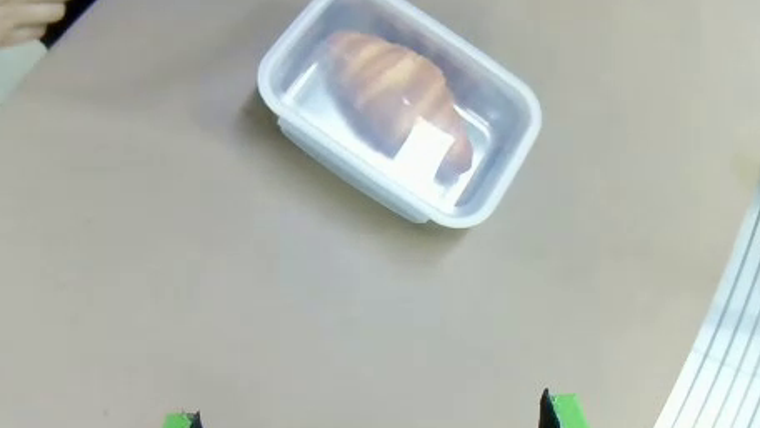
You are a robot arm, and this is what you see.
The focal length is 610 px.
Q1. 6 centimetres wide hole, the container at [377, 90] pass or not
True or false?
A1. false

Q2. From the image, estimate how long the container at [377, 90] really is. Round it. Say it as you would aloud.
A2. twenty centimetres

